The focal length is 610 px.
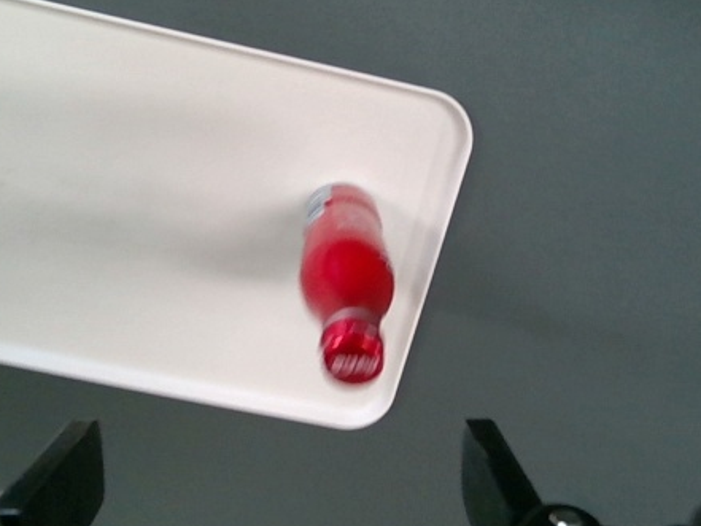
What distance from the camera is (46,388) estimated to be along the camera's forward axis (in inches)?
18.64

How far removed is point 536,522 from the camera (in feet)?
0.328

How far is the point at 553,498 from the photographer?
546 millimetres

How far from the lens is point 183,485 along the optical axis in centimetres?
51.8

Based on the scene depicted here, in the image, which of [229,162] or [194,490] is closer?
[229,162]

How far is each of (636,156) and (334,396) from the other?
11.17 inches

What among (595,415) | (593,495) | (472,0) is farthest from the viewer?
(593,495)

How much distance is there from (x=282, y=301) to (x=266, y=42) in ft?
0.609

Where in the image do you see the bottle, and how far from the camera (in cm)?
(345,275), 29.8 cm

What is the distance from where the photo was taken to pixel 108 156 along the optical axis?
0.404 metres

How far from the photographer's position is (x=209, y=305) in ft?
1.492

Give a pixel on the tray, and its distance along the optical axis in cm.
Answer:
(85, 202), 41.6 cm

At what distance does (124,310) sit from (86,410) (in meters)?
0.098

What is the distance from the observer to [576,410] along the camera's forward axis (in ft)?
1.680

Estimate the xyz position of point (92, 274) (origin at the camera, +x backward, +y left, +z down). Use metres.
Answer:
(-0.438, 0.188, 0.008)

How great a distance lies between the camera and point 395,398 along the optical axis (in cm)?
49.6

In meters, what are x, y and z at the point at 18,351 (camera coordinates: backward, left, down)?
(-0.460, 0.255, 0.069)

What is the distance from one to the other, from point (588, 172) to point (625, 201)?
36 millimetres

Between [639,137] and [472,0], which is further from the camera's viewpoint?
[639,137]
